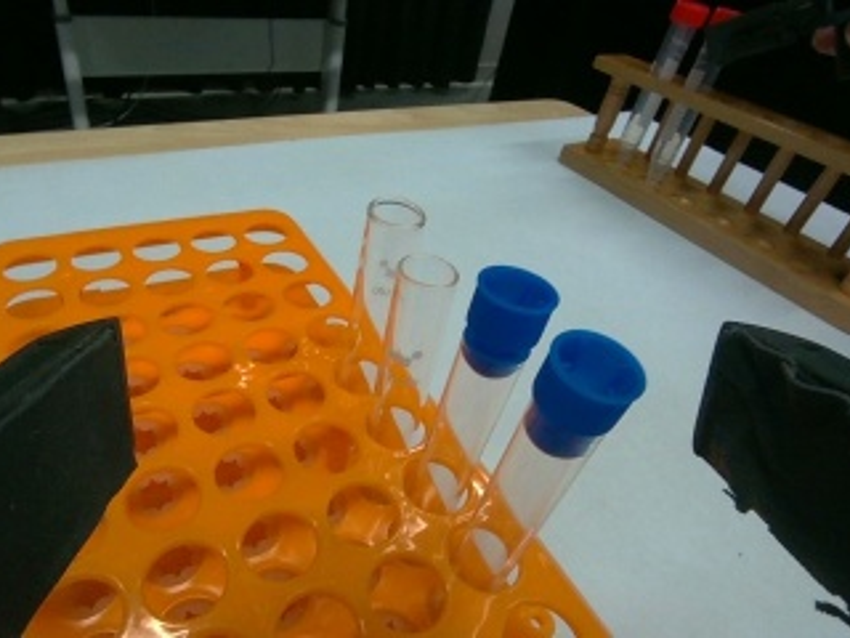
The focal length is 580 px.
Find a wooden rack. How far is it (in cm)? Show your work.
Pixel: (840, 285)
Edge pixels: (722, 258), (776, 116)
Apparent size = √((776 - 722)² + (258 - 116)²) = 152 px
Actual size ≈ 9.0 cm
Distance from the camera = focal length × actual size / apparent size = 580 × 9.0 / 152 = 34.3 cm
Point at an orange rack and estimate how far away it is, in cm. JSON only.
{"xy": [261, 538], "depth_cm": 14.4}
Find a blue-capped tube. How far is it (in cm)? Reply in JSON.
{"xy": [591, 381], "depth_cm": 9.7}
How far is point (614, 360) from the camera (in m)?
0.098
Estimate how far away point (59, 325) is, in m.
0.188
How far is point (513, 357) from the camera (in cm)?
11.7
